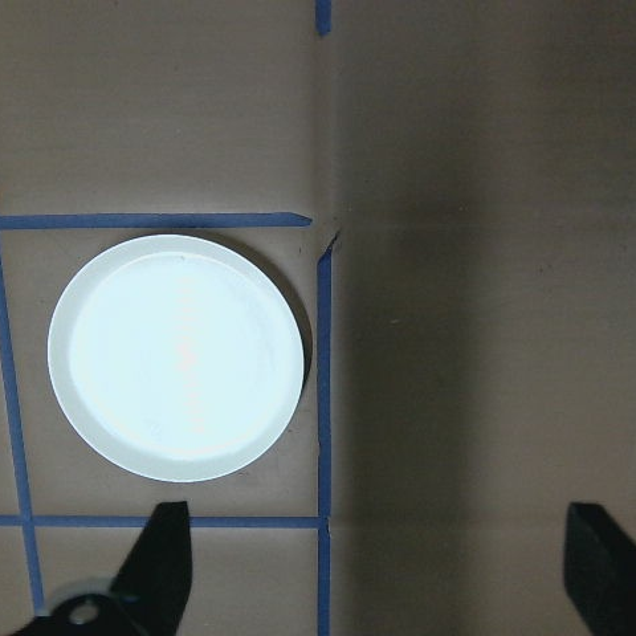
Would the plate make it through a 30 cm-wide passage? Yes
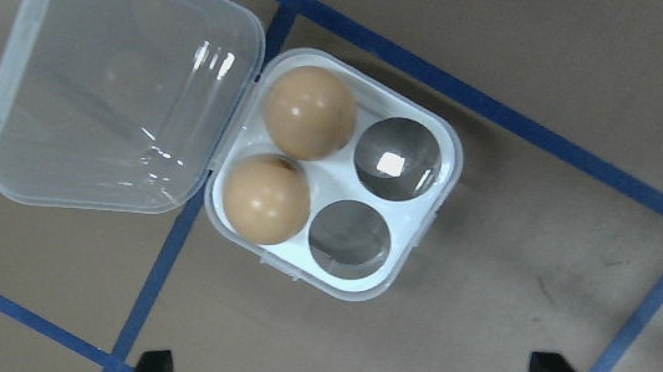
Would the brown egg located at (312, 110) make it through a 6.5 cm-wide passage? Yes
